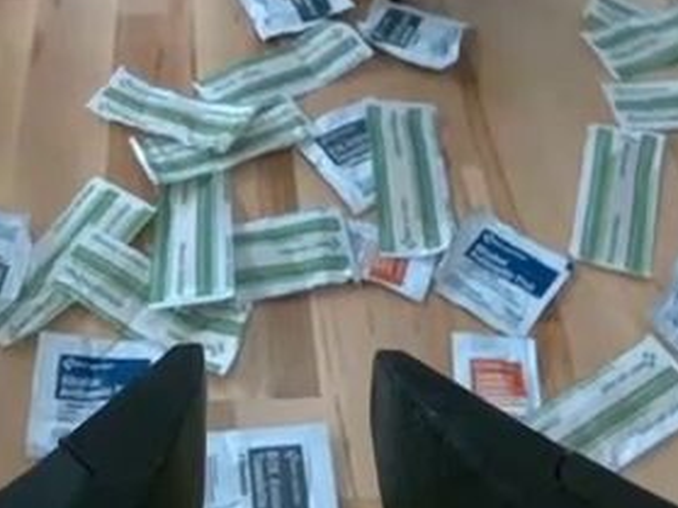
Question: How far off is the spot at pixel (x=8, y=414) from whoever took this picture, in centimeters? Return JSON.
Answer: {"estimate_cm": 28.5}

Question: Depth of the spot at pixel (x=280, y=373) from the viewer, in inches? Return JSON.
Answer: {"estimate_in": 12.1}

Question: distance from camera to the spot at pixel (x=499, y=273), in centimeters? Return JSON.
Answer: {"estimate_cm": 34.6}

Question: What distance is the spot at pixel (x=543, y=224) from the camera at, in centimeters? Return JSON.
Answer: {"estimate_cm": 36.5}

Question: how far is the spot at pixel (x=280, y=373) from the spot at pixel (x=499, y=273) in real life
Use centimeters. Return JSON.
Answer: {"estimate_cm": 10.5}

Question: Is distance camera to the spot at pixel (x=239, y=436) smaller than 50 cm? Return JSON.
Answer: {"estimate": true}

